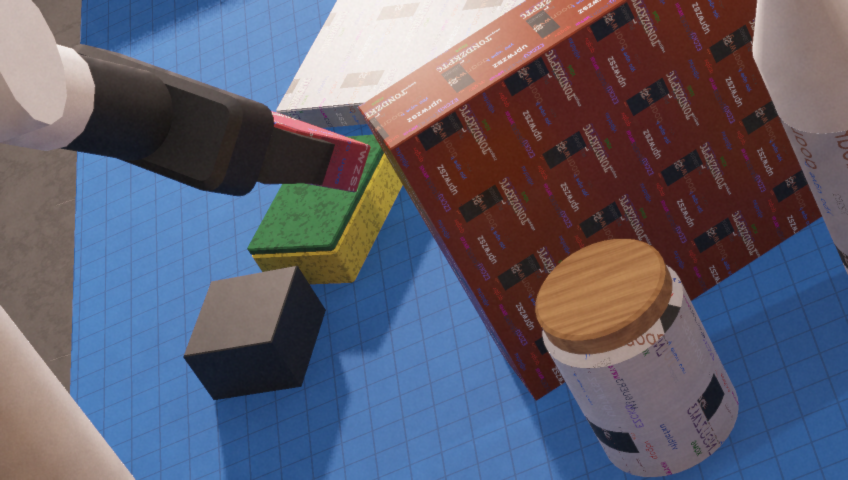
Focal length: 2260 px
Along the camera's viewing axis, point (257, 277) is 1.4 m out.
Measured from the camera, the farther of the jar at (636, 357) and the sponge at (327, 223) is the sponge.
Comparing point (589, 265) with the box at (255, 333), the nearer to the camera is point (589, 265).
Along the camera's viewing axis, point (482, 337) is 1.4 m out.
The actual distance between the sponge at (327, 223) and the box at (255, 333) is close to 0.1 m.
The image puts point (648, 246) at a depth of 1.2 m.
